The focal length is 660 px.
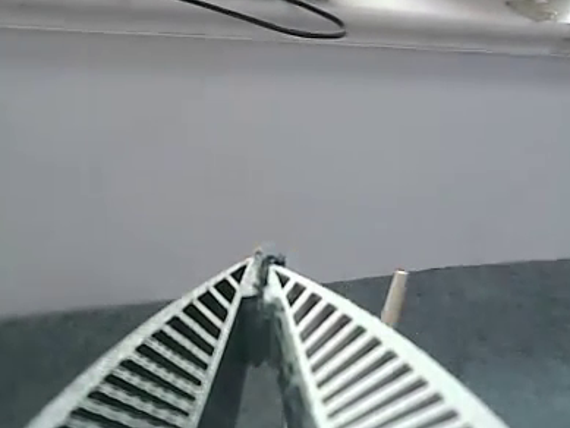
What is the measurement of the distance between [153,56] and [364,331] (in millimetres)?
311

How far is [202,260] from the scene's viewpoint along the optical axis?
0.522 meters

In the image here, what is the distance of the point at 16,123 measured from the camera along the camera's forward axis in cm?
39.1

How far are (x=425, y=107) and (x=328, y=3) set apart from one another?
0.139 meters

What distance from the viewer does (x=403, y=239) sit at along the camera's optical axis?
0.581 metres

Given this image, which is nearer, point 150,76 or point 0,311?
point 150,76

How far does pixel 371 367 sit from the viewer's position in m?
0.100

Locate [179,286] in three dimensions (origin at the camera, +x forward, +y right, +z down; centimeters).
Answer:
(53.4, -8.4, 5.7)

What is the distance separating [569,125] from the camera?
1.775 ft

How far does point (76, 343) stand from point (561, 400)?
0.381 meters

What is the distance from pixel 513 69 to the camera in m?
0.478

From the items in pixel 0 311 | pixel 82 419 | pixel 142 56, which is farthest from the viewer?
pixel 0 311

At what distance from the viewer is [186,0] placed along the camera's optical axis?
13.33 inches

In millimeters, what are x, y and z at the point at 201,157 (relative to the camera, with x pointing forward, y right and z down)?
(451, -57, -39)

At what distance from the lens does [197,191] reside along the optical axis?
0.472m

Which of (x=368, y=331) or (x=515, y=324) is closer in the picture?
(x=368, y=331)

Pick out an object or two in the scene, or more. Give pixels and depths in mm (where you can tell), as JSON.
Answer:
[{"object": "chopsticks", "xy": [394, 293]}, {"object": "white wall", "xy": [271, 156], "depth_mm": 469}]

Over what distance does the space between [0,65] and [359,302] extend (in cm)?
34.7
